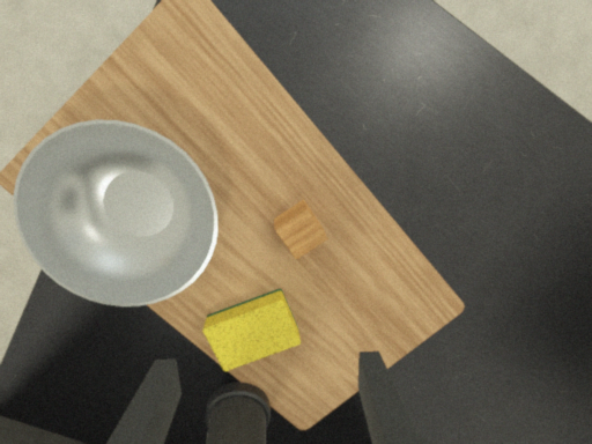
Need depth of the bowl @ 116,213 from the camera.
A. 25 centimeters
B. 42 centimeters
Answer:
B
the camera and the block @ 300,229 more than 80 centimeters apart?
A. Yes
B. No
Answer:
B
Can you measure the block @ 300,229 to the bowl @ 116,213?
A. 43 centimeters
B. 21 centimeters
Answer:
B
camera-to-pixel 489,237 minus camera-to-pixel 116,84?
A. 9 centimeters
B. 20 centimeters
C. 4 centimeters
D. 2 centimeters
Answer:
A
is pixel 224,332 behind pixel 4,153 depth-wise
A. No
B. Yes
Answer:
A
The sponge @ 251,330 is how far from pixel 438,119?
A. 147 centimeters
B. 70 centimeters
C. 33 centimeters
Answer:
C
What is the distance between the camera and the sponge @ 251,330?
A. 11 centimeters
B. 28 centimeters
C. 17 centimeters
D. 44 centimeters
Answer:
D
